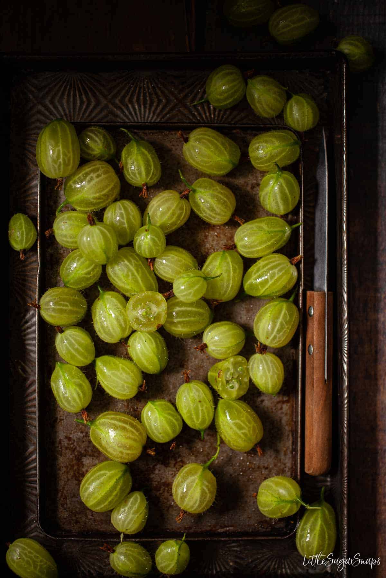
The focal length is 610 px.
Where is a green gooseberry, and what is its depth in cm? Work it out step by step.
Location: (195, 486)
Edge pixels: (185, 511), (217, 434)
Apparent size = √((217 − 185)² + (511 − 434)²) = 83 px
Physical size ≈ 4.3 cm
Distance from the camera = focal length × physical size ÷ apparent size = 610 × 4.3 ÷ 83 = 31.6 cm
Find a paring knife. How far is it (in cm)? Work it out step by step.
Location: (319, 338)
Edge pixels: (316, 474), (325, 133)
Apparent size = √((325 − 316)² + (474 − 133)²) = 341 px
Physical size ≈ 18.2 cm
Distance from the camera = focal length × physical size ÷ apparent size = 610 × 18.2 ÷ 341 = 32.6 cm
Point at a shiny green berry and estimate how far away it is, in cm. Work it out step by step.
Location: (317, 530)
Edge pixels: (311, 557), (323, 488)
Apparent size = √((323 − 311)² + (557 − 488)²) = 70 px
Physical size ≈ 3.7 cm
Distance from the camera = focal length × physical size ÷ apparent size = 610 × 3.7 ÷ 70 = 32.2 cm
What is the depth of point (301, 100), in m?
0.325
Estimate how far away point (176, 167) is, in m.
0.340
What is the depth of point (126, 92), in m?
0.340
